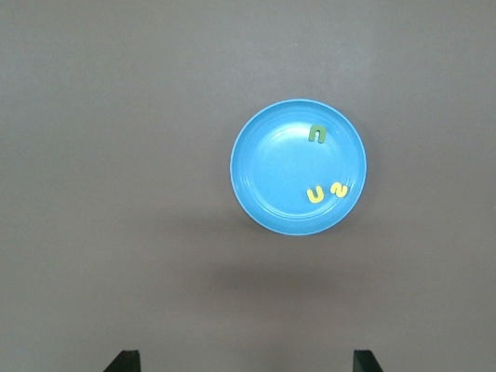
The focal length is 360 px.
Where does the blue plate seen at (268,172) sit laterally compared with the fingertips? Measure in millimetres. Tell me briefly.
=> 6 mm to the right.
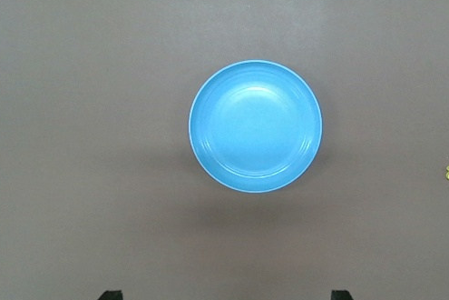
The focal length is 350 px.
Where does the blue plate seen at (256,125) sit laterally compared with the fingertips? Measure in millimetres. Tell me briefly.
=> 18 mm to the right.
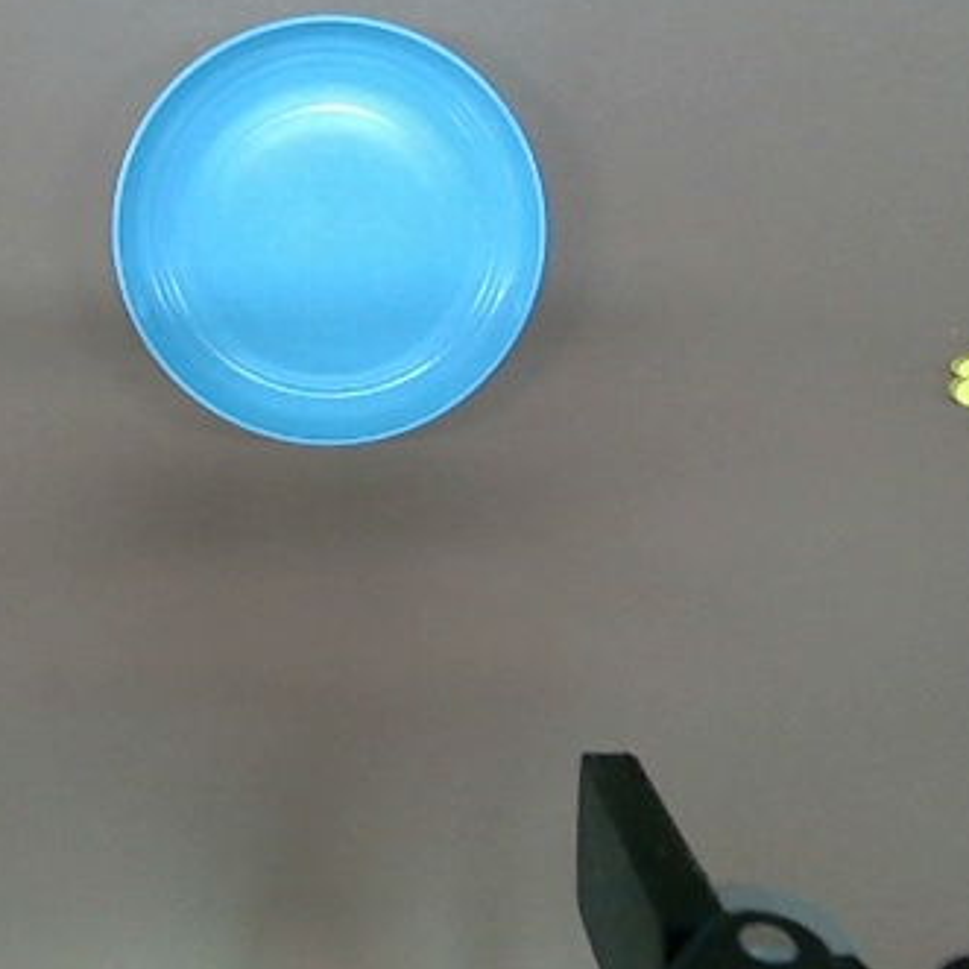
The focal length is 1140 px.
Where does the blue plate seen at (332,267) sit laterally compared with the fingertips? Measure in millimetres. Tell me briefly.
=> 16 mm to the right.
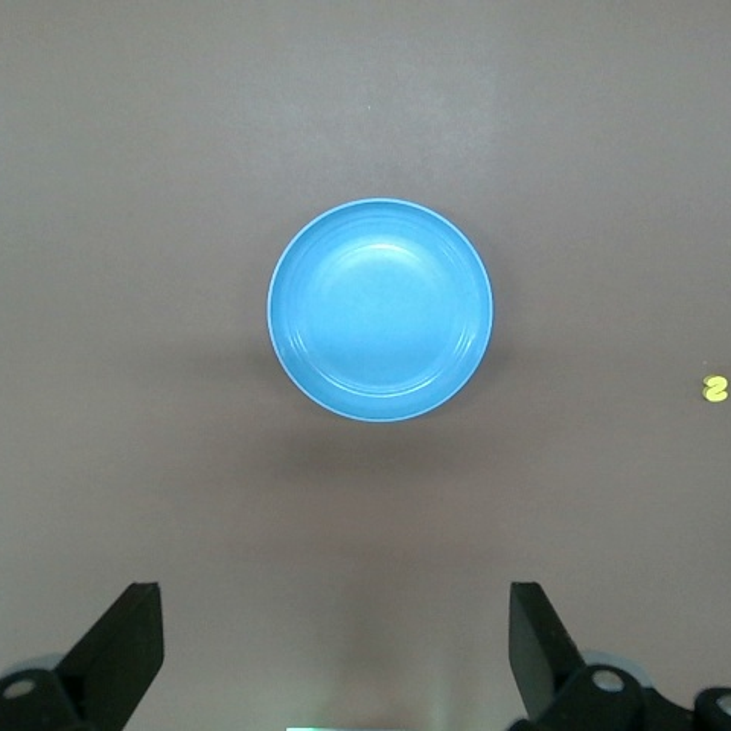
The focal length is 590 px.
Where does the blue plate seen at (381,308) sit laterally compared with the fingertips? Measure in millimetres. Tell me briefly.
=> 16 mm to the right.
